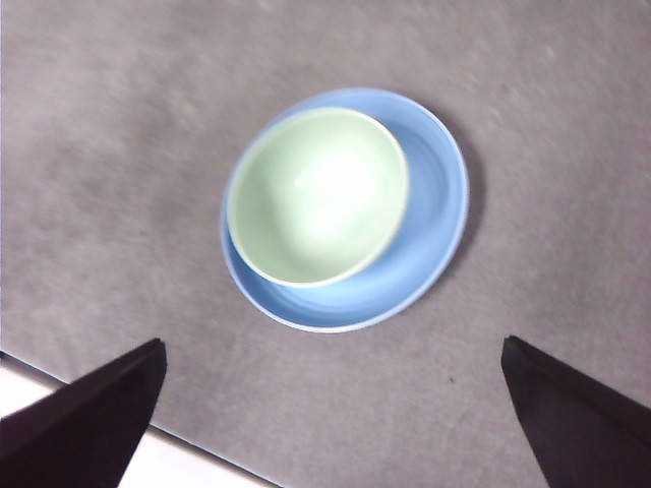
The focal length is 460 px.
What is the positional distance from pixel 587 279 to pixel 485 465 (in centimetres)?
13.7

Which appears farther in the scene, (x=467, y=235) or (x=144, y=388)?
(x=467, y=235)

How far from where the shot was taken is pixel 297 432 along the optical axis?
34.0cm

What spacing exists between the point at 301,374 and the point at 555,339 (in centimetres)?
18.1

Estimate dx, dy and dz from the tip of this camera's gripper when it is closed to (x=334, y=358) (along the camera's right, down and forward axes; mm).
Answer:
(-1, 58, 224)

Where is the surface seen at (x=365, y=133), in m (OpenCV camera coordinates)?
(0.024, -0.081, 0.341)

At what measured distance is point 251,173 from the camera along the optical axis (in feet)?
1.185

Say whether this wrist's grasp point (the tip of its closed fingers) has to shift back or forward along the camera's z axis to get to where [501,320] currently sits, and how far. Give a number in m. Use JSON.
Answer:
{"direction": "forward", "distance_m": 0.191}

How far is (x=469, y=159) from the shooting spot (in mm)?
358

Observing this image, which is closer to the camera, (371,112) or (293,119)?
(293,119)

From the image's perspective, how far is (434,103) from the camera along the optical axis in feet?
1.253

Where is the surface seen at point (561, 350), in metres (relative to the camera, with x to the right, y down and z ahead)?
(0.147, 0.069, 0.296)

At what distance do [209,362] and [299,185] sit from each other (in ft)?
0.544

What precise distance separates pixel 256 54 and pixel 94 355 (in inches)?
13.03

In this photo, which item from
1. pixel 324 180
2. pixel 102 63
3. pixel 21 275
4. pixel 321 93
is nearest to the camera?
pixel 324 180

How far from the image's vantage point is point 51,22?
2.025 feet

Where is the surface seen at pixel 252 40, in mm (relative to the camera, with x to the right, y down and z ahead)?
(-84, -209, 476)

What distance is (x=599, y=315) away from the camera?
0.968ft

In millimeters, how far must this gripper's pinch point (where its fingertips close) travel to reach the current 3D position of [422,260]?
224

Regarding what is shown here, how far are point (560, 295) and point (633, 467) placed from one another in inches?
9.93

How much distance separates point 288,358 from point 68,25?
0.542 metres

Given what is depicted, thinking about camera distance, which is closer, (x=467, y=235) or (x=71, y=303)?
(x=467, y=235)

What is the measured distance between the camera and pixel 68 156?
520 millimetres

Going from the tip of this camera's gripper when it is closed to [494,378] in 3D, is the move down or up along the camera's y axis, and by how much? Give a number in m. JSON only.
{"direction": "down", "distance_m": 0.061}

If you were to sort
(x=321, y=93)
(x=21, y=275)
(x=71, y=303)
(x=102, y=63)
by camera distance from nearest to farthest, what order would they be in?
1. (x=321, y=93)
2. (x=71, y=303)
3. (x=21, y=275)
4. (x=102, y=63)

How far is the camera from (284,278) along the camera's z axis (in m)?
0.328

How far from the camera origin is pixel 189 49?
0.505 m
